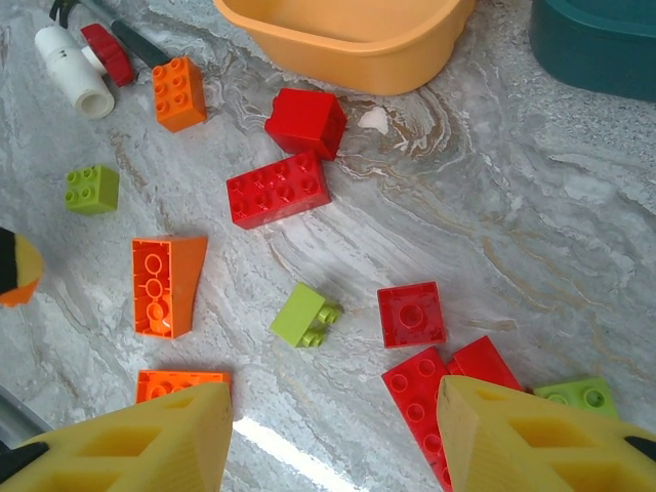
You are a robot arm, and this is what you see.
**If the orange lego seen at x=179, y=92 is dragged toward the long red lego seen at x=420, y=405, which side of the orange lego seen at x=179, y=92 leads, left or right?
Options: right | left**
right

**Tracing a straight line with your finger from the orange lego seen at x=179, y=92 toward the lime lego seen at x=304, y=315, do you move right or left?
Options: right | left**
right

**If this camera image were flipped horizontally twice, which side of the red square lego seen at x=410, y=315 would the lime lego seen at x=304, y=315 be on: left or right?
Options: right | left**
left

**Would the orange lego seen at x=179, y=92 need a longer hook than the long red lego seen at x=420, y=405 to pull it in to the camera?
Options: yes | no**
yes

